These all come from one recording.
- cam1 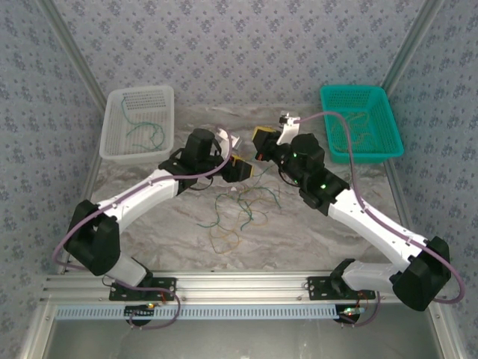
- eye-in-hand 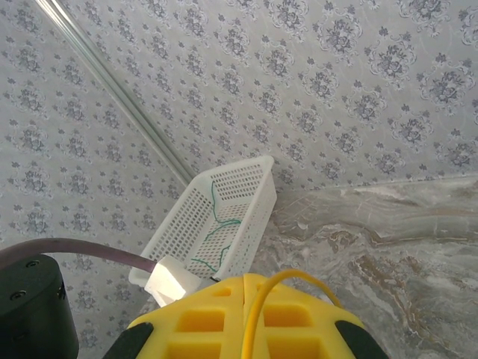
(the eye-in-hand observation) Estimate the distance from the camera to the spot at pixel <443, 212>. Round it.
46 centimetres
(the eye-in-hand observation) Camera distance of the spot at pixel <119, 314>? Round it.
71 centimetres
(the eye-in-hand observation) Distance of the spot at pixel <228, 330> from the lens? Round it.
6 centimetres
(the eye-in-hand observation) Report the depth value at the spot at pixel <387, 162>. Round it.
56 centimetres
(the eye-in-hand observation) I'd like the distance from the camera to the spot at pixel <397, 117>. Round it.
49 centimetres
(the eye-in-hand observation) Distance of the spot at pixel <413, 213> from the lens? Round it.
49 centimetres
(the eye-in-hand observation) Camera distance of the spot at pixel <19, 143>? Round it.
59 centimetres
